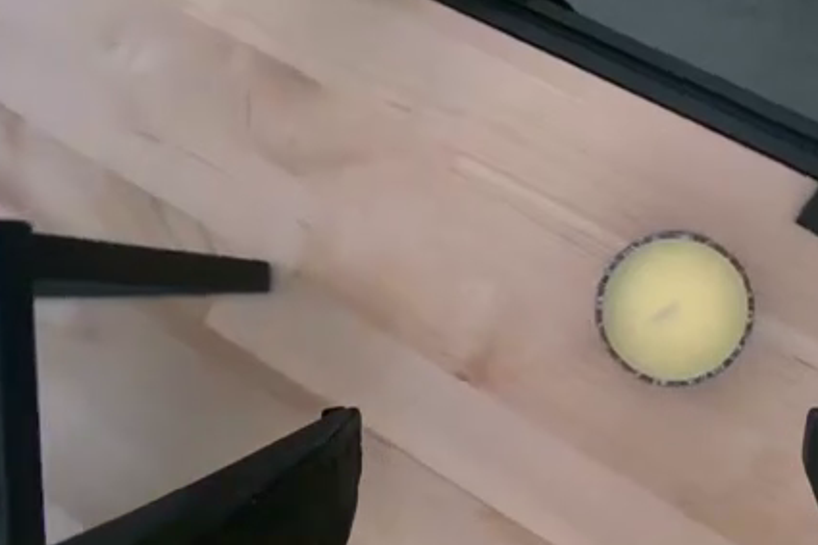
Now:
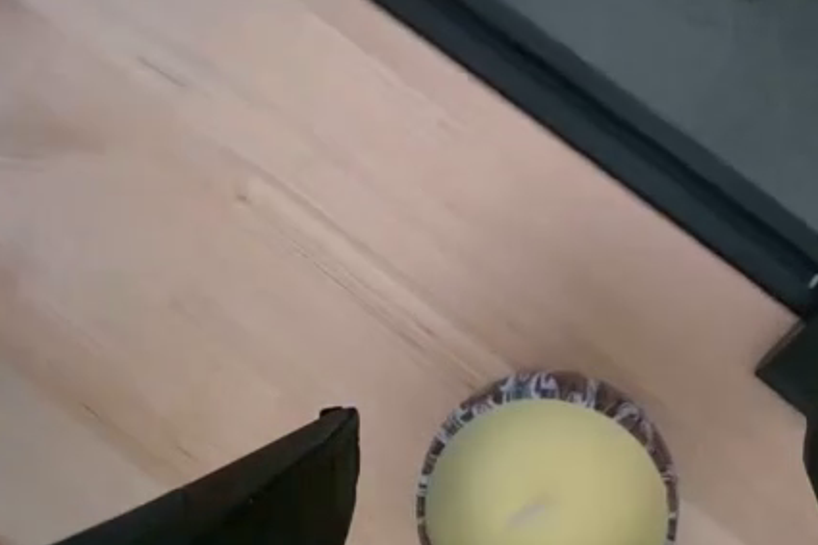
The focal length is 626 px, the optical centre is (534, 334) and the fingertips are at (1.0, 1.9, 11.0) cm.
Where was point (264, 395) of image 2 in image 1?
[484, 292]
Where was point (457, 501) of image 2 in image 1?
[620, 310]
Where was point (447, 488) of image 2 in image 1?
[614, 302]
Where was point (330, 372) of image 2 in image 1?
[522, 269]
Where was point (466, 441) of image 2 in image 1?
[622, 273]
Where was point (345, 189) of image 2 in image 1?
[516, 153]
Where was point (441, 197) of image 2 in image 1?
[576, 147]
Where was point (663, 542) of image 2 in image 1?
[746, 314]
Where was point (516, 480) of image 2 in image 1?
[654, 294]
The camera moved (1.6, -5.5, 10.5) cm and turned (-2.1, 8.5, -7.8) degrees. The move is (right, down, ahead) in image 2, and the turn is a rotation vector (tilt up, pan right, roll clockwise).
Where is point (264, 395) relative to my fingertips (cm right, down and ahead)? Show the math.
Match in image 1: (484, 292)
Lens distortion: small
With the camera's turn undone = (484, 292) rotated by (2.1, -8.5, 7.8) degrees = (397, 255)
Shift in y = 255 − 395 = -140 px
Pixels from centre = 255 − 334 = -79 px
Depth = (focal length × move down − pixels from centre × move ahead) / shift = (626 × (-5.5) − (-79) × 10.5) / (-140) = (-3443 − (-829.5)) / (-140) = -2613.5 / (-140) = 18.7 cm
Right of the camera = (x − centre x) × depth / focal length = (264 − 534) × 18.7 / 626 = -8.1 cm
Down from the camera = (y − centre y) × depth / focal length = (395 − 334) × 18.7 / 626 = 1.8 cm
Offset = (right, down, depth) − fingertips = (-8.1, 1.8, 18.7) − (1.0, 1.9, 11.0) = (-9.1, -0.1, 7.7) cm
Between the fingers? no
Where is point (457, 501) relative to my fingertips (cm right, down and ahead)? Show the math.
Match in image 1: (620, 310)
Lens distortion: small
With the camera's turn undone = (620, 310) rotated by (2.1, -8.5, 7.8) degrees = (531, 293)
Shift in y = 293 − 501 = -208 px
Pixels from centre = 293 − 334 = -41 px
Depth = (focal length × move down − pixels from centre × move ahead) / shift = (626 × (-5.5) − (-41) × 10.5) / (-208) = (-3443 − (-430.5)) / (-208) = -3012.5 / (-208) = 14.5 cm
Right of the camera = (x − centre x) × depth / focal length = (457 − 534) × 14.5 / 626 = -1.8 cm
Down from the camera = (y − centre y) × depth / focal length = (501 − 334) × 14.5 / 626 = 3.9 cm
Offset = (right, down, depth) − fingertips = (-1.8, 3.9, 14.5) − (1.0, 1.9, 11.0) = (-2.8, 2.0, 3.5) cm
Between the fingers? no
